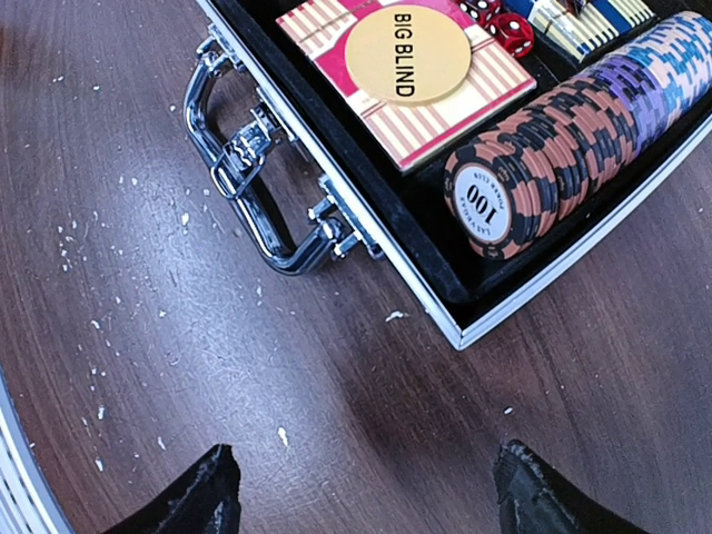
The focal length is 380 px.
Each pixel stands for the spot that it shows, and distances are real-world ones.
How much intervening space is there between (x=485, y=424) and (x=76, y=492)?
23.3 cm

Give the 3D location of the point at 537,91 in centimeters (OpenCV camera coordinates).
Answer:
(6.7, -6.6, 12.3)

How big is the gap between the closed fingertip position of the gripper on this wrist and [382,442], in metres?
0.051

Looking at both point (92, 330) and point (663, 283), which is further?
point (92, 330)

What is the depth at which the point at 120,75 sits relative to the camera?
0.568 feet

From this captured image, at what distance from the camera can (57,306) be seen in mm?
163

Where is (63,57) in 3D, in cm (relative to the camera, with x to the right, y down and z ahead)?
(-21.5, -14.9, 18.4)

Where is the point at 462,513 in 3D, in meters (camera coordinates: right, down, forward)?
(0.043, 0.106, 0.133)

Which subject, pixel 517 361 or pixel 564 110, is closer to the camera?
pixel 564 110

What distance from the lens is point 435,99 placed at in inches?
4.80

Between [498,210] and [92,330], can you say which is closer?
[498,210]

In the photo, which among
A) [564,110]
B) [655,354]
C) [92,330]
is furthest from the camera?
[92,330]

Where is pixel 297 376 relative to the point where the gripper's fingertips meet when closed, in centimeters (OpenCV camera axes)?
(-2.7, -1.0, 5.4)

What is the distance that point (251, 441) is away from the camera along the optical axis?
0.476ft

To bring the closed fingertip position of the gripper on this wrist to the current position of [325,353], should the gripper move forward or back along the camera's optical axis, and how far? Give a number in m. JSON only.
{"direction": "forward", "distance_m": 0.054}

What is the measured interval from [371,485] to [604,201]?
142 mm

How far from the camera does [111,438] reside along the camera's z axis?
0.499 ft

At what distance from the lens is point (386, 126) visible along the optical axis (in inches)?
4.94

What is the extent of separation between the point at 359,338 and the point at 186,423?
0.296 feet

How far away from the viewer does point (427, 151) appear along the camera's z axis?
4.86 inches

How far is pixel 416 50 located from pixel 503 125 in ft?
0.143

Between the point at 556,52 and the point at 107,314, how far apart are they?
0.243m

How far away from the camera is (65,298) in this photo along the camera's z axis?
0.163 metres

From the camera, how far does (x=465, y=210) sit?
0.127 meters

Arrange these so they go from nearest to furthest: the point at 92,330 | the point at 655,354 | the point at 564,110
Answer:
the point at 564,110 → the point at 655,354 → the point at 92,330

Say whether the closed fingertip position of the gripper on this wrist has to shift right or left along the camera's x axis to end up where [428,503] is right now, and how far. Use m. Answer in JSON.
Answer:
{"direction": "right", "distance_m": 0.027}

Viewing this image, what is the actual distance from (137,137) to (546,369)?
223 millimetres
